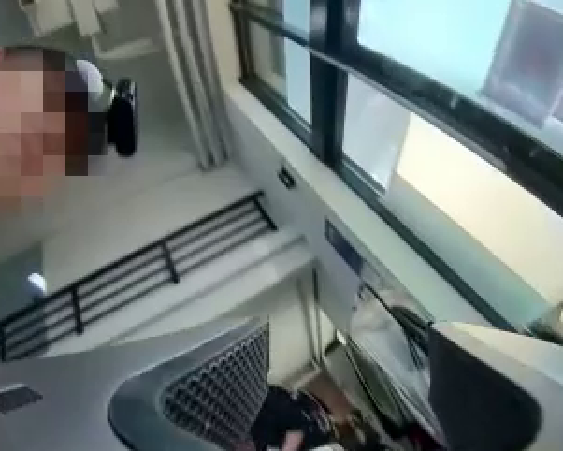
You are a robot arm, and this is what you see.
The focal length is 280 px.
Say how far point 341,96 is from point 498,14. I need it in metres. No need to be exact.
1.2 m
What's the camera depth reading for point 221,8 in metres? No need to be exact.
2.4 m
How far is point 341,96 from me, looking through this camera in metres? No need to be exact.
1.7 m
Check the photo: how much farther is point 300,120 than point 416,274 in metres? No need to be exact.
0.8 m
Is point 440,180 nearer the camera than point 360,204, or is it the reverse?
Point 440,180
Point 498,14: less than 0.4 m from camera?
No
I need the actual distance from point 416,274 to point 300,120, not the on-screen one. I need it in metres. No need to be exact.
1.6 m
